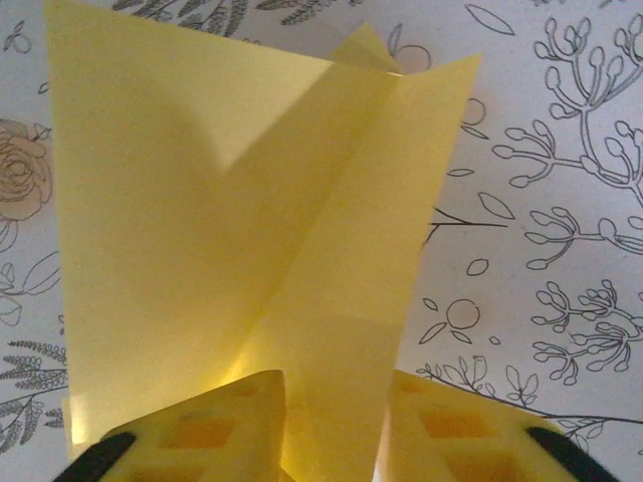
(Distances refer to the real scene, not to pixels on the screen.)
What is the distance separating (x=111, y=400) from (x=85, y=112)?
8.4 cm

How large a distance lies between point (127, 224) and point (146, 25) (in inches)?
2.13

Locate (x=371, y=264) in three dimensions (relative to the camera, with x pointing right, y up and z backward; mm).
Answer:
(12, -6, -101)

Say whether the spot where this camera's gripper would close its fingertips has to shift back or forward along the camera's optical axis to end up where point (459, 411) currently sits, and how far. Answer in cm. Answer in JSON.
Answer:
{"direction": "back", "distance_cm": 2.3}

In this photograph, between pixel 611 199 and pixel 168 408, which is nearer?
pixel 168 408

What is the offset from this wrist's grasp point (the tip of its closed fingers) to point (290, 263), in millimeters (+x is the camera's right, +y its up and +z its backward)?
(-11, 29, -19)

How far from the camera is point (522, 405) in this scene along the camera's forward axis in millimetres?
112

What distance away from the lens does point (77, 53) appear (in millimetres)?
106

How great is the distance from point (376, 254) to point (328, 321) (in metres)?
0.021

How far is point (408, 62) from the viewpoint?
102mm

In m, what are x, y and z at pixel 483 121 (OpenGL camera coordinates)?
(0.042, 0.031, -0.103)

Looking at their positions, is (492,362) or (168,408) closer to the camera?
(168,408)

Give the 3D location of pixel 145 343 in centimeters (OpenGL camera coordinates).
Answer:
(-5.3, -3.0, -11.4)

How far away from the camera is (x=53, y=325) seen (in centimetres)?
12.1

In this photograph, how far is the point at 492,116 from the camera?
102mm

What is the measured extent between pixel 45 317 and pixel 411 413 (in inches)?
4.55

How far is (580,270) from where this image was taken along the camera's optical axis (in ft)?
0.346

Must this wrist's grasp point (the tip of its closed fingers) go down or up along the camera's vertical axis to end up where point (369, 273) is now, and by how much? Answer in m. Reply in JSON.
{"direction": "up", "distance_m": 0.027}

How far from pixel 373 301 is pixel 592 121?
0.073 metres

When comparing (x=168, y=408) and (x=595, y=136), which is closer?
(x=168, y=408)

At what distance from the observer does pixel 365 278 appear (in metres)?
0.100

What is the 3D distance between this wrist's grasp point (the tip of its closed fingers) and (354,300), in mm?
22

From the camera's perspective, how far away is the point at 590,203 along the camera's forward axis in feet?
0.338

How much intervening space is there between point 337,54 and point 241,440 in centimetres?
9.3

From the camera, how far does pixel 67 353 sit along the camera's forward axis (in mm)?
122
